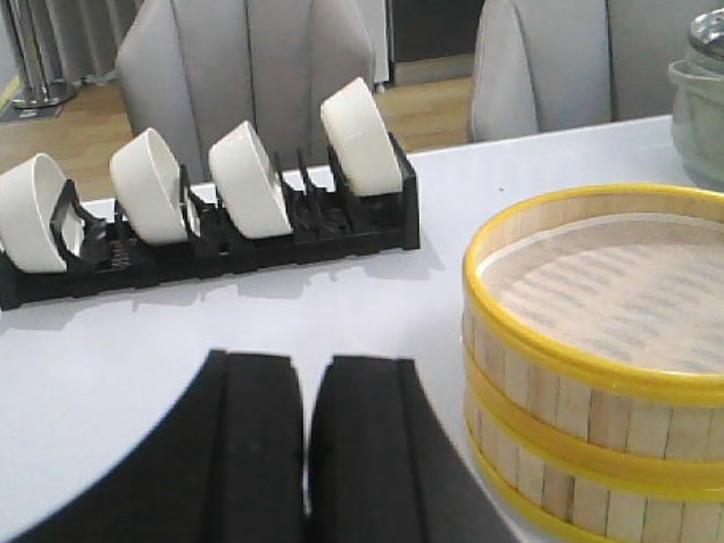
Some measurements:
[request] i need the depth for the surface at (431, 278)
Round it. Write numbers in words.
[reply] Seventy-two centimetres
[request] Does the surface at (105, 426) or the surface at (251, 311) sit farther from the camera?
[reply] The surface at (251, 311)
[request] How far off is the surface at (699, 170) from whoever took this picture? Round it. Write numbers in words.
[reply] Eighty-two centimetres
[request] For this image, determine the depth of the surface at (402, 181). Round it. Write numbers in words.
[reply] Seventy-four centimetres
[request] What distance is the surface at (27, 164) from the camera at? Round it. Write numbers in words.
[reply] Seventy-one centimetres
